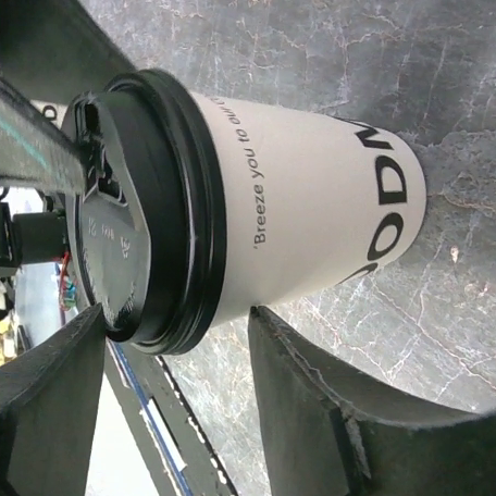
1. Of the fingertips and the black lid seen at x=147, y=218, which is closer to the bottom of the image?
The fingertips
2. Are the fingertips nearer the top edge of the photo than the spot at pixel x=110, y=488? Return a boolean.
True
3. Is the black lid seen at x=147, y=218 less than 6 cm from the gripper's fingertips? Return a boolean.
True
